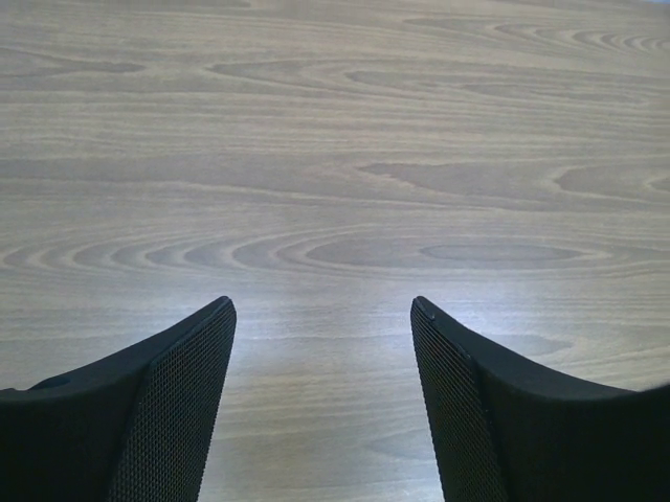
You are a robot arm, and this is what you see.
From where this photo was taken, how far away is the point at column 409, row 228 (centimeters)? ~34.5 cm.
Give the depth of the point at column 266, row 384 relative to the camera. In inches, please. ~11.6 in.
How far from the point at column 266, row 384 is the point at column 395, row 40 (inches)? ~13.1 in.
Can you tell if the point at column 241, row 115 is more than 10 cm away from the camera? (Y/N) Y.
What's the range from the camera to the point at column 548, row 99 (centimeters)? ~40.7 cm.
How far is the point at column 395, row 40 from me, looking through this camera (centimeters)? ~39.2 cm.
